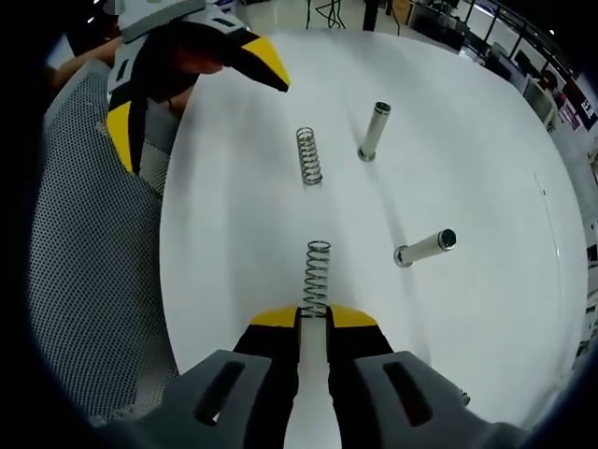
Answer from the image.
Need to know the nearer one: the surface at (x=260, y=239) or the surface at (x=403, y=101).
the surface at (x=260, y=239)
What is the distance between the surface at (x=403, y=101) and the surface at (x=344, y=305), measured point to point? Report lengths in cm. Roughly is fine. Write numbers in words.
twenty-four centimetres
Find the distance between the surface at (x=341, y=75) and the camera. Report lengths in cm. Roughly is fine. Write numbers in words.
twenty-two centimetres
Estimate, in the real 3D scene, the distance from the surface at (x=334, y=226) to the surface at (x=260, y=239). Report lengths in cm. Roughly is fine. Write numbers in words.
six centimetres
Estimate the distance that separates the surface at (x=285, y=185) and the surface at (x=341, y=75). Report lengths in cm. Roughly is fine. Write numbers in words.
nineteen centimetres
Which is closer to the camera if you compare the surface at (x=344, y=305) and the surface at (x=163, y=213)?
the surface at (x=344, y=305)
